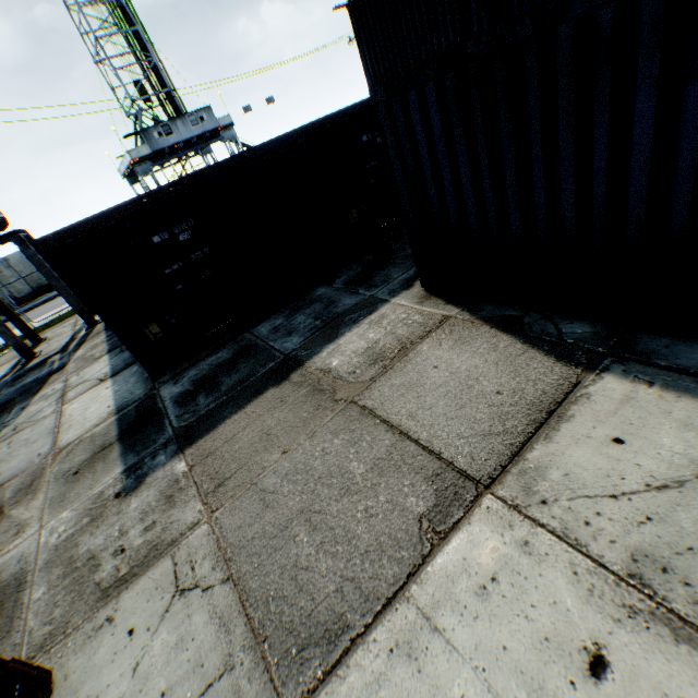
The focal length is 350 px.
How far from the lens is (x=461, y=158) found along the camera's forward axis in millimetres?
4246

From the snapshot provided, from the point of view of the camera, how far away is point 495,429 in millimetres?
3359

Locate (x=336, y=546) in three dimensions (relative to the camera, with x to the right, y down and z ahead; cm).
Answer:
(-11, 169, 298)

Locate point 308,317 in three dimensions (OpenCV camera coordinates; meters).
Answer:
(-0.81, -0.61, 6.89)

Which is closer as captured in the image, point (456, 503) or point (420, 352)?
point (456, 503)

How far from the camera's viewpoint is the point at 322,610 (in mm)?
2631

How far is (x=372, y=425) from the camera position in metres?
3.96

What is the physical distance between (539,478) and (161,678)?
3.31 m

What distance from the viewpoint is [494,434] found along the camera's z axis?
332cm

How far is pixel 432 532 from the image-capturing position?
2.80 meters

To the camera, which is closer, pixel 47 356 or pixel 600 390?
pixel 600 390

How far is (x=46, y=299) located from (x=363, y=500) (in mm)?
31328

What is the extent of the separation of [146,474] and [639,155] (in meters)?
6.42

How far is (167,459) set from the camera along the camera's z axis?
189 inches

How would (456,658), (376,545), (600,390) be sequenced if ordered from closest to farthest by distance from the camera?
1. (456,658)
2. (376,545)
3. (600,390)

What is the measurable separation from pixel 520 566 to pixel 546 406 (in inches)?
60.1

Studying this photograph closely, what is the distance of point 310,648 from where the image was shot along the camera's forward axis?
246 centimetres

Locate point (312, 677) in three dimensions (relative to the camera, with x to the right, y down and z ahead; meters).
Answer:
(-0.24, 2.19, 2.33)

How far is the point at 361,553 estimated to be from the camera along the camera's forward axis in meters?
2.87

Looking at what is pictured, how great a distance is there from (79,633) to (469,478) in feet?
12.5

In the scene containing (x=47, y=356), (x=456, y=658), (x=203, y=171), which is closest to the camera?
(x=456, y=658)

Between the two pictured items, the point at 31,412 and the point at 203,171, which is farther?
the point at 31,412

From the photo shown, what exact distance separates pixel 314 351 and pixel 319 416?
156 centimetres
